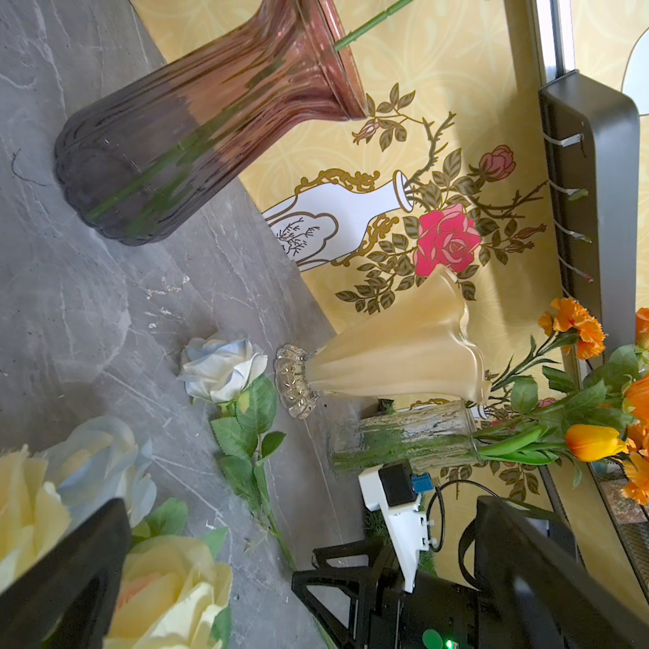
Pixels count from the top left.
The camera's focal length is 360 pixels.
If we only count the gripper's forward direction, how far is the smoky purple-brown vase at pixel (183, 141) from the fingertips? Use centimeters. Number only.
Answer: 19.9
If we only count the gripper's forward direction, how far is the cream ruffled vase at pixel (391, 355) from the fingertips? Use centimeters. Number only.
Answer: 26.1
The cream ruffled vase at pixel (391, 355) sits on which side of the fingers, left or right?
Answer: right
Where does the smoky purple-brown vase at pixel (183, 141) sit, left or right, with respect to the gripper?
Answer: left
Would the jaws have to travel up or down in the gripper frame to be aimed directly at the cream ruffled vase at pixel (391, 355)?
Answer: down
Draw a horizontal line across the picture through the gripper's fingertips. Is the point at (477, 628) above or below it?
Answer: below
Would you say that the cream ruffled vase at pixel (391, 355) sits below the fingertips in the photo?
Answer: no
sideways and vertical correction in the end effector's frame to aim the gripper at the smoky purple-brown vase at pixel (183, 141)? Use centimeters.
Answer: left 7.7 and up 7.6
